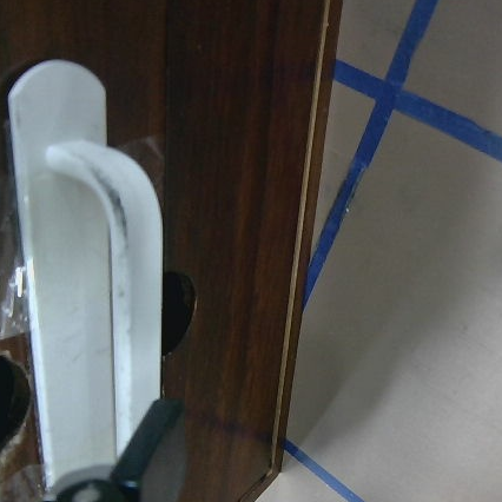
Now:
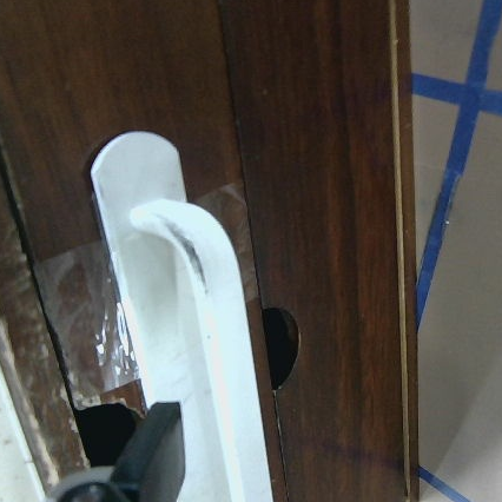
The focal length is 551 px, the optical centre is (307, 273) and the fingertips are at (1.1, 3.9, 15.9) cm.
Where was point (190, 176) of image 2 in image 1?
[113, 120]
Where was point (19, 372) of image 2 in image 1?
out of view
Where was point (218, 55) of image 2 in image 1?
out of view
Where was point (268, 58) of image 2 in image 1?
[208, 11]
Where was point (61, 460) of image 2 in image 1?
out of view
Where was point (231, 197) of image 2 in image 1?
[150, 150]
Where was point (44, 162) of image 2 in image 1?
out of view
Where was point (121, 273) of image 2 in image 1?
[26, 215]
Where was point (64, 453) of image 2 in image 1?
out of view
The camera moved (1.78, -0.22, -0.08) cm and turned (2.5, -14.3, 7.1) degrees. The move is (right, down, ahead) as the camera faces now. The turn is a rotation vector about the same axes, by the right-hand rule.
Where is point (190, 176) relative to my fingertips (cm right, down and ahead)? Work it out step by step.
In image 1: (113, 120)
Lens distortion: small
With the camera's turn undone = (113, 120) rotated by (-2.5, 14.3, -7.1) degrees = (244, 169)
Parallax in x = 244 − 190 = 54 px
Pixels from centre = 244 − 307 = -63 px
Depth = (focal length × move right − pixels from centre × move ahead) / parallax = (551 × 1.78 − (-63) × (-0.08)) / 54 = (980.78 − 5.04) / 54 = 975.74 / 54 = 18.1 cm
Right of the camera = (x − centre x) × depth / focal length = (190 − 307) × 18.1 / 551 = -3.8 cm
Down from the camera = (y − centre y) × depth / focal length = (176 − 273) × 18.1 / 551 = -3.2 cm
Offset = (right, down, depth) − fingertips = (-3.8, -3.2, 18.1) − (1.1, 3.9, 15.9) = (-4.9, -7.1, 2.2) cm
Between the fingers? no
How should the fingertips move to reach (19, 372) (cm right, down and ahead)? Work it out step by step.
In image 1: out of view, so can't triangulate
Depth ≈ 15.1 cm
Right of the camera = (x − centre x) × depth / focal length = (19 − 307) × 15.1 / 551 = -7.9 cm
Down from the camera = (y − centre y) × depth / focal length = (372 − 273) × 15.1 / 551 = 2.7 cm
Offset = (right, down, depth) − fingertips = (-7.9, 2.7, 15.1) − (1.1, 3.9, 15.9) = (-9.0, -1.2, -0.8) cm
Between the fingers? no
